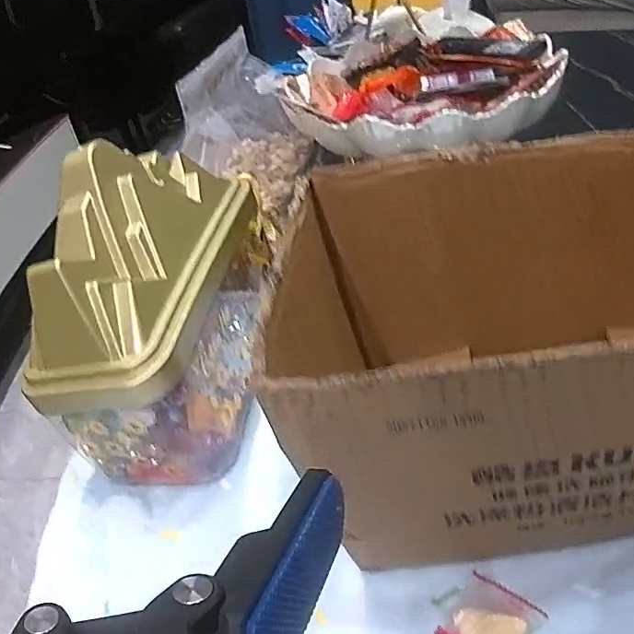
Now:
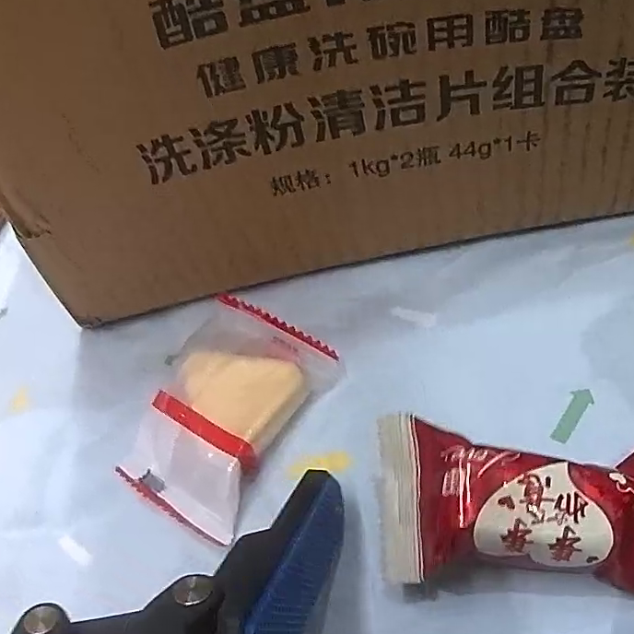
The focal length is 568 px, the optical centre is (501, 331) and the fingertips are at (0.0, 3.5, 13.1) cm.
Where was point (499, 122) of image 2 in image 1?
out of view
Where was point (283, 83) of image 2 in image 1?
[538, 496]
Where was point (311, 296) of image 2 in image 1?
[524, 569]
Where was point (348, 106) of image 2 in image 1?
[570, 502]
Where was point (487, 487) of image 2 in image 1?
out of view
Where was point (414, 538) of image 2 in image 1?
out of view
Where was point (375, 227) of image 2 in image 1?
[567, 538]
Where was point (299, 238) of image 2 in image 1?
[522, 543]
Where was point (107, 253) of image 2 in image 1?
[401, 548]
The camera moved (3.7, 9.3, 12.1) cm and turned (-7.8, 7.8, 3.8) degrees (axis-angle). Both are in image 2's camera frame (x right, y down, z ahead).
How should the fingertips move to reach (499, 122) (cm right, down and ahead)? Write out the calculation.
In image 1: out of view, so can't triangulate
Estimated depth ≈ 13.9 cm
Right of the camera ≈ 0.0 cm
Down from the camera ≈ -5.4 cm
Offset = (right, down, depth) − fingertips = (0.0, -5.4, 13.9) − (0.0, 3.5, 13.1) = (0.0, -8.9, 0.8) cm
If I closed now, would that point be between the fingertips? no
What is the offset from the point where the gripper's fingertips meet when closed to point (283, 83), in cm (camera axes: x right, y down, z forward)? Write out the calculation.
In image 1: (538, 496)
Lens distortion: too large to triangulate
Estimated depth ≈ 11.4 cm
Right of the camera ≈ -5.0 cm
Down from the camera ≈ -5.7 cm
Offset = (right, down, depth) − fingertips = (-5.0, -5.7, 11.4) − (0.0, 3.5, 13.1) = (-5.0, -9.2, -1.7) cm
If I closed now, would that point be between the fingertips? no
